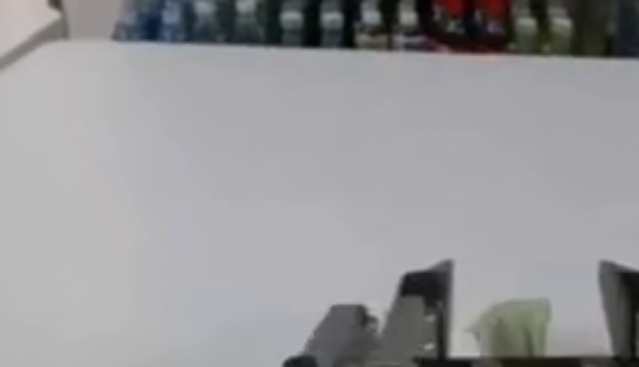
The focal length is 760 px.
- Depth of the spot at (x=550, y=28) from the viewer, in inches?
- About 54.7 in from the camera.
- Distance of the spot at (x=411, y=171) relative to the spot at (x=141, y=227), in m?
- approx 0.137 m
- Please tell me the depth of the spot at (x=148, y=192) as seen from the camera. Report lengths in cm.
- I'd estimate 40.7 cm.
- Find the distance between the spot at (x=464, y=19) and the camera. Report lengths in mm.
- Depth: 1422 mm.
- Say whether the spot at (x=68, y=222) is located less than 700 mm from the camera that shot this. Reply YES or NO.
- YES
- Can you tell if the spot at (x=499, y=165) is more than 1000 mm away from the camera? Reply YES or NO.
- NO
